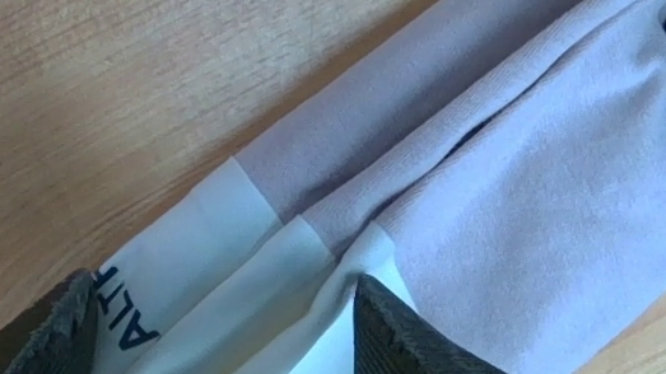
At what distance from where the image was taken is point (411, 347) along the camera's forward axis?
11.1 cm

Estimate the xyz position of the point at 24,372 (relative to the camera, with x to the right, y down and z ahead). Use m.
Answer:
(-0.037, 0.022, 0.095)

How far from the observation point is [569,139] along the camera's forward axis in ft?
0.540

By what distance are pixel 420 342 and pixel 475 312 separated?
5.3cm

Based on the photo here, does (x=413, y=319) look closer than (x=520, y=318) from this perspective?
Yes

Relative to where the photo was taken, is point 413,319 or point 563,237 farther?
point 563,237

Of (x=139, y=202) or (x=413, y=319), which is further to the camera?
(x=139, y=202)

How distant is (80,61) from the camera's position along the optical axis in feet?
0.464

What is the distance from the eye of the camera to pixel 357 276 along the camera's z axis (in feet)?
0.496

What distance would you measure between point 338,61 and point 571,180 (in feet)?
0.165

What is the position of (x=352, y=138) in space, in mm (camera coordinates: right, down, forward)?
(3, -9, 156)

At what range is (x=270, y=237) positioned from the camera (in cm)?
15.1

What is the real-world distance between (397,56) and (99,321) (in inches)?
2.93

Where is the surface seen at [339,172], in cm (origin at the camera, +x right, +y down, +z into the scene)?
(0.1, -0.3, 15.5)

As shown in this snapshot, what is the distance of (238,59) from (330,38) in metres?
0.018

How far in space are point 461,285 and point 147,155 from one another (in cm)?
6.5

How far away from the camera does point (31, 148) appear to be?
0.464ft

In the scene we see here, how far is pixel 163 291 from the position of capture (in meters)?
0.149

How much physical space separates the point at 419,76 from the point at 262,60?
30 millimetres

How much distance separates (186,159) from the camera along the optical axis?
15.3 cm

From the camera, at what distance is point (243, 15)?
0.495 feet
